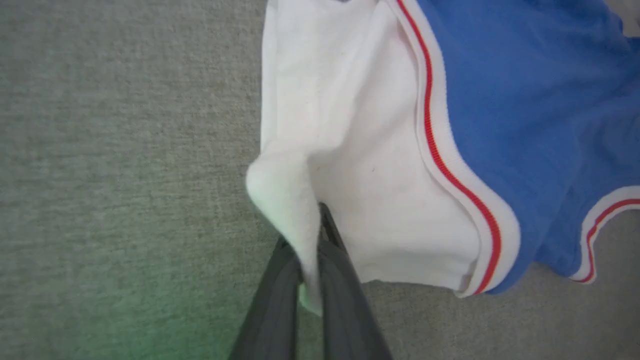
- the spot at (222, 325) distance from lens (centimeters): 8.5
- the spot at (222, 325) distance from the spot at (512, 39) (centimeters): 21.7
- distant one of the spot at (512, 39), the spot at (352, 147): spot at (512, 39)
- distance the spot at (120, 92) to the spot at (352, 147) (centimeters): 8.9
- the spot at (505, 330) or the spot at (120, 92) in front: spot at (120, 92)
- the spot at (172, 151)-the spot at (482, 126) closer to camera: spot at (172, 151)
